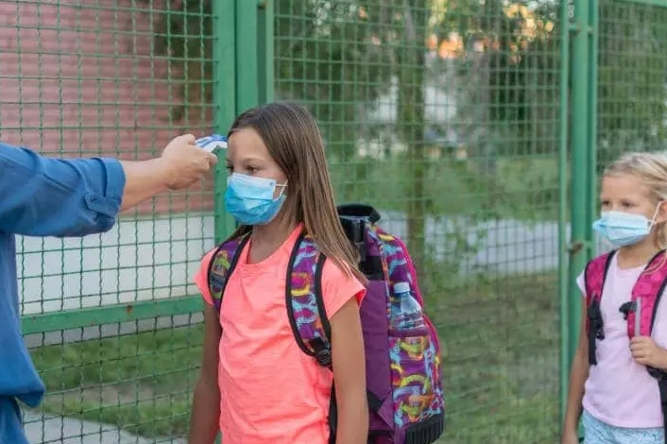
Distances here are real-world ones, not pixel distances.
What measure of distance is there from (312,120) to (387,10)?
2.65 meters

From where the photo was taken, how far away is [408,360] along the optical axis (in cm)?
325

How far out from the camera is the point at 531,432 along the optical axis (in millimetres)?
6247

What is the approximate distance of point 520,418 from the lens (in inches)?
265

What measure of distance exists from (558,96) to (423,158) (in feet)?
2.22

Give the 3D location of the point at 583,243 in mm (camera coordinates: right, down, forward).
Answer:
(1139, 97, 5604)

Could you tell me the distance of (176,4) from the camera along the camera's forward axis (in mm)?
5928

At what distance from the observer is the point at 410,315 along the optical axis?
3.28 meters

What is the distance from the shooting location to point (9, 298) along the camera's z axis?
2.51 m

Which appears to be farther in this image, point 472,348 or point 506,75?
point 472,348

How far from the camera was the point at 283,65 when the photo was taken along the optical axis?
492 cm

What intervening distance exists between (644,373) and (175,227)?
1746mm

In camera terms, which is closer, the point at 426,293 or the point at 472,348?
the point at 426,293

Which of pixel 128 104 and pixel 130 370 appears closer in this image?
pixel 128 104

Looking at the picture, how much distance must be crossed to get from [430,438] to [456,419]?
3.75m

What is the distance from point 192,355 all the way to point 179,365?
0.47 feet

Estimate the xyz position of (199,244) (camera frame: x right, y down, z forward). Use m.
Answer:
(-0.50, 0.08, 4.60)

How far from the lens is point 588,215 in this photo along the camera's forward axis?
5699mm

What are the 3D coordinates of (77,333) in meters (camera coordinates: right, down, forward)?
(-1.71, 0.75, 8.17)

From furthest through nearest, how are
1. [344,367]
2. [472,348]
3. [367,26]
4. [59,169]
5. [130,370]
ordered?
1. [130,370]
2. [472,348]
3. [367,26]
4. [344,367]
5. [59,169]

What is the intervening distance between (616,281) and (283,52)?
1509 millimetres

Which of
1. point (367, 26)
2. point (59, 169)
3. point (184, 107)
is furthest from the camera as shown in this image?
point (367, 26)

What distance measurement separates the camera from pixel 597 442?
4.31 m
